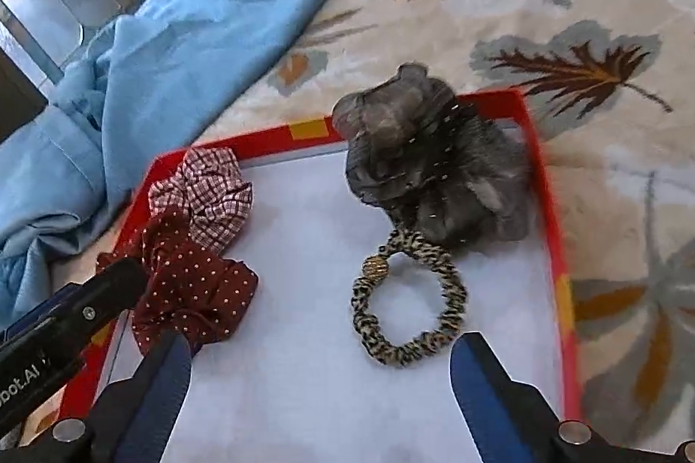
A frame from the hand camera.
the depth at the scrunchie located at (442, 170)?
Approx. 22 cm.
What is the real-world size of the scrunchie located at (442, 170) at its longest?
Approx. 11 cm.
